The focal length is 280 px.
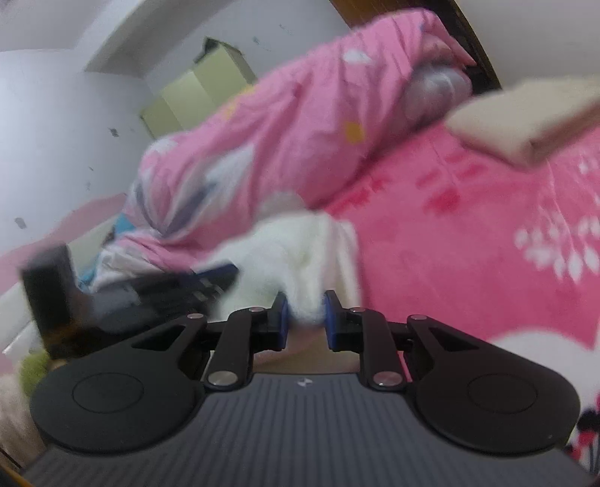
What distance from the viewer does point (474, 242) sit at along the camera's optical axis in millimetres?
200

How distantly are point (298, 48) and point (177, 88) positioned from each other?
117.3 centimetres

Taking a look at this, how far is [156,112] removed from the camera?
7.142 ft

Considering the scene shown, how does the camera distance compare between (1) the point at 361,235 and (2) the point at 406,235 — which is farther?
(1) the point at 361,235

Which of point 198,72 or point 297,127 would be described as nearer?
point 297,127

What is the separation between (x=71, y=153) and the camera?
56.06 inches

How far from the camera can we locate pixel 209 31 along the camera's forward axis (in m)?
2.190

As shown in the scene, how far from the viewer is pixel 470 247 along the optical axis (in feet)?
0.657

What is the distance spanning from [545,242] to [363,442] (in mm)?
193

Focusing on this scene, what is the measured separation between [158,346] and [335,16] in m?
2.808

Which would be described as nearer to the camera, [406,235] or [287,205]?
[406,235]

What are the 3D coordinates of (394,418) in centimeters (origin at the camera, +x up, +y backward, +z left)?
(-3.7, -4.4, -1.8)

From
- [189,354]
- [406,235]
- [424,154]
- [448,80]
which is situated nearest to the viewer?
[189,354]

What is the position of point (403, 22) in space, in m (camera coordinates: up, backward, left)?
(0.612, -0.606, -0.286)

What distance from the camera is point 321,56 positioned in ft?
2.119

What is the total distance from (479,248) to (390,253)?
0.314 ft

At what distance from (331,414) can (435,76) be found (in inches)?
30.86

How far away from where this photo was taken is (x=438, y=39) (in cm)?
59.8

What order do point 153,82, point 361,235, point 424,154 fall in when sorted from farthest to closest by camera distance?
point 153,82 → point 424,154 → point 361,235

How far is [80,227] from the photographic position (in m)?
1.298

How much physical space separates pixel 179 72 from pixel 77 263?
226.4 cm

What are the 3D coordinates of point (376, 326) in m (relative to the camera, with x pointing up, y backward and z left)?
(-0.030, -0.085, -0.023)

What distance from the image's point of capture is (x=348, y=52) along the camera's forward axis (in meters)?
0.619
